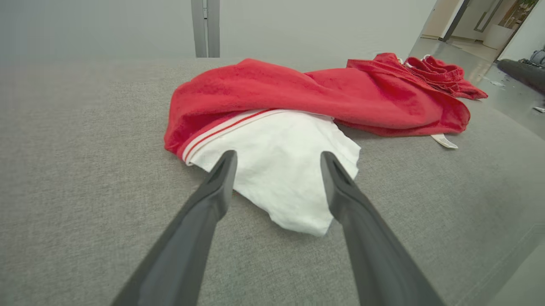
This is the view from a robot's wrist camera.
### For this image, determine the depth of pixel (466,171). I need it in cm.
About 25.1 cm from the camera.

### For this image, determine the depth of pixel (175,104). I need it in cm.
About 18.3 cm from the camera.

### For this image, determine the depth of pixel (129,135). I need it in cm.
About 19.7 cm from the camera.

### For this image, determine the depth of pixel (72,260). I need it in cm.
About 12.1 cm from the camera.

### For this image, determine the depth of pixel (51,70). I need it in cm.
About 27.5 cm from the camera.

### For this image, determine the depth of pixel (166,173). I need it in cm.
About 17.4 cm from the camera.

